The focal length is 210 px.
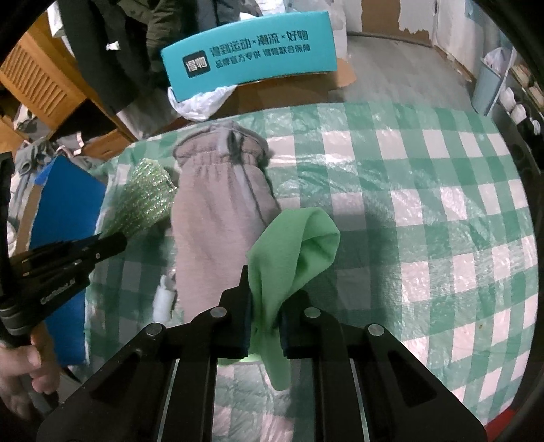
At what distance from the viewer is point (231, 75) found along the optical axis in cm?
34.4

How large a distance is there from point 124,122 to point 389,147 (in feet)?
2.634

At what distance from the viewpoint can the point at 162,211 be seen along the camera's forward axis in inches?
7.34

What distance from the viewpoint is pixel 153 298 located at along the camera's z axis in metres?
0.195

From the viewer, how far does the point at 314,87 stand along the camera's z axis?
392 mm

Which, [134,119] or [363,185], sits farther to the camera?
[134,119]

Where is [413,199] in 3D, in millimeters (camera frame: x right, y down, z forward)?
(144, -19, 163)

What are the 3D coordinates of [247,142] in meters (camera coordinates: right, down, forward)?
(-0.014, -0.065, 0.169)

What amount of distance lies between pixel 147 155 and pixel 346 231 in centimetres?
27.2

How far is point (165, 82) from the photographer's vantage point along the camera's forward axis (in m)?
0.445

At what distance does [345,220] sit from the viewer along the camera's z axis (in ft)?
0.589

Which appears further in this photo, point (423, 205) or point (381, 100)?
point (381, 100)

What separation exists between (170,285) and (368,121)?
26.8cm

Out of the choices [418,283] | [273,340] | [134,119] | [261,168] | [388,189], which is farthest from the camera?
[134,119]

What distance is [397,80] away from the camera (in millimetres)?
677

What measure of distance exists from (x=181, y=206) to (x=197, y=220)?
2.0 cm

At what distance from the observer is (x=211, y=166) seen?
0.544ft

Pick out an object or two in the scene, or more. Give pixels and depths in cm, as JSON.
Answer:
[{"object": "glittery cloth", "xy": [146, 204], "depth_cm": 18.0}, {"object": "tablecloth", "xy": [425, 221], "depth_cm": 15.5}, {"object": "light green cloth", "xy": [292, 252], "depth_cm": 9.2}, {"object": "mitt", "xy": [218, 218], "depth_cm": 15.8}]
